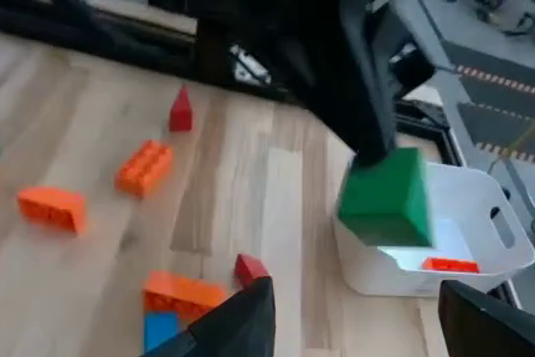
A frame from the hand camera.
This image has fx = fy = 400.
Reading the picture like a line of English text, which of the green block seen at (x=382, y=212) or the red block seen at (x=181, y=116) would you reach first?
a) the green block
b) the red block
Answer: b
Viewing this image upside down (turned, not mirrored), which side of the green block seen at (x=382, y=212) is the red block seen at (x=181, y=116) on, left or right?
a) right
b) left
Answer: a
Tearing strips off a print of this image starting at its top, which of the green block seen at (x=382, y=212) or the red block seen at (x=181, y=116) is torn away first?
a) the red block
b) the green block
Answer: a
Would the red block seen at (x=181, y=116) need a longer hook than the green block seen at (x=382, y=212) to pull it in to the camera?
a) no
b) yes
Answer: b
